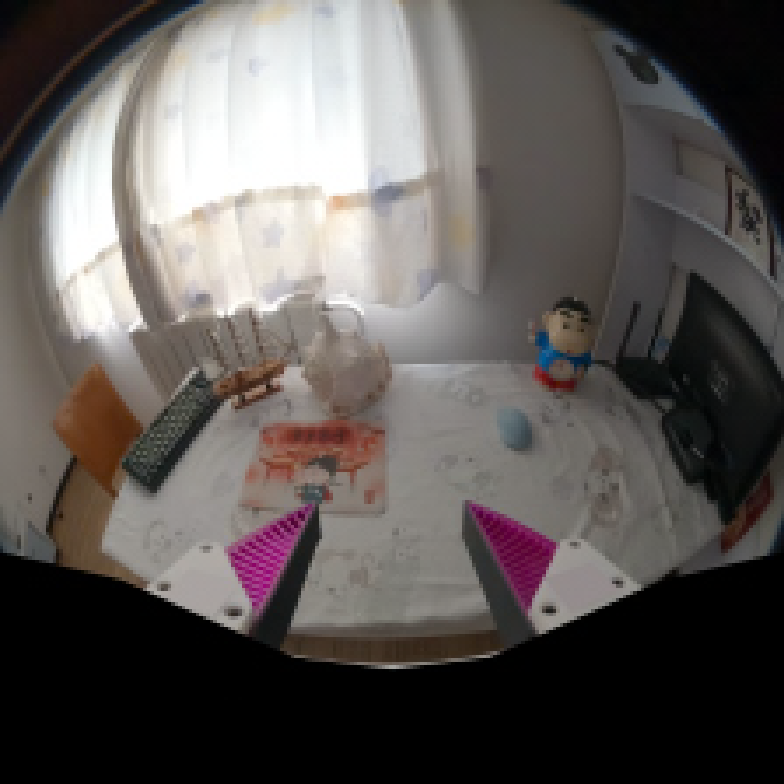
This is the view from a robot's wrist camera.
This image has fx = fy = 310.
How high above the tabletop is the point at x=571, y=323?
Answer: 18.7 centimeters
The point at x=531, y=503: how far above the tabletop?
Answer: 0.0 centimeters
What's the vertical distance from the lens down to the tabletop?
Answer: 45.4 centimeters
